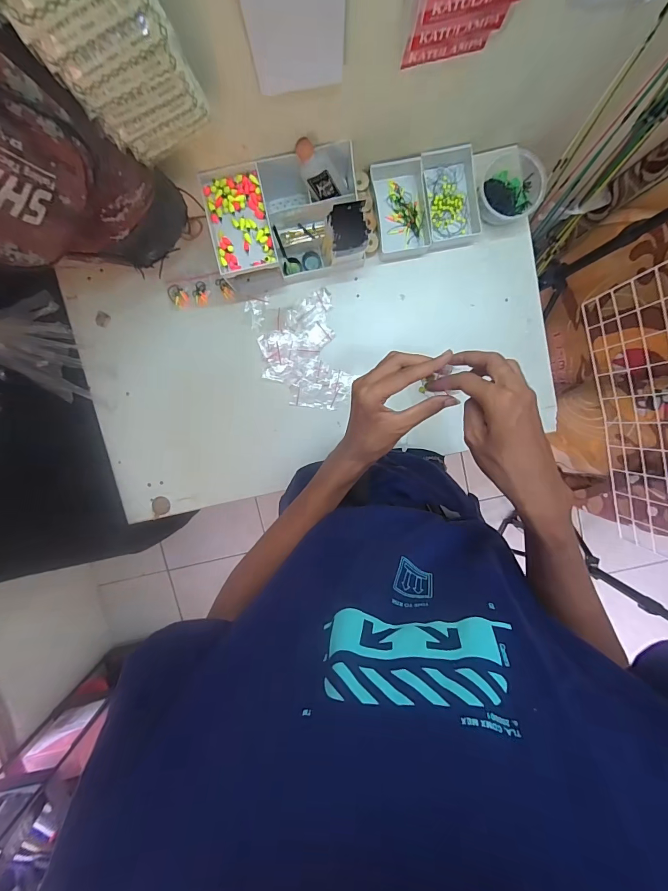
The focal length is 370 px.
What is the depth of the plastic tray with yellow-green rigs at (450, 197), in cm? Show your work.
Edges: (445, 148), (458, 246)
Real size ≈ 16.6 cm
Size in the image = sqrt((458 - 445)^2 + (246 - 148)^2) = 99 px
Depth = focal length * real size / size in the image = 370 * 16.6 / 99 = 62.0 cm
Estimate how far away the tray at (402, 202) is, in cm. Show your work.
Edges: (394, 161), (406, 257)
Real size ≈ 16.5 cm
Size in the image = sqrt((406 - 394)^2 + (257 - 161)^2) = 97 px
Depth = focal length * real size / size in the image = 370 * 16.5 / 97 = 62.9 cm
